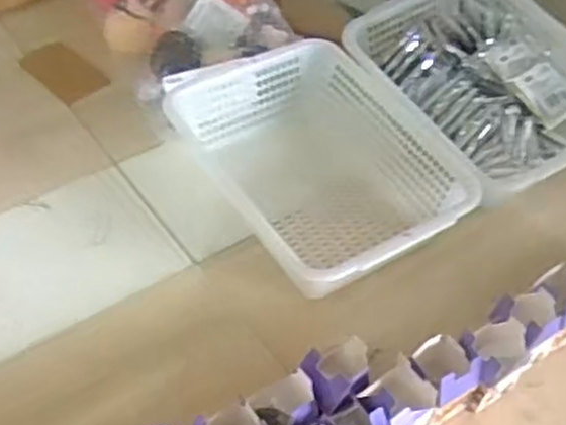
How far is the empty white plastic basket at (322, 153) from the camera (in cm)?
98.7
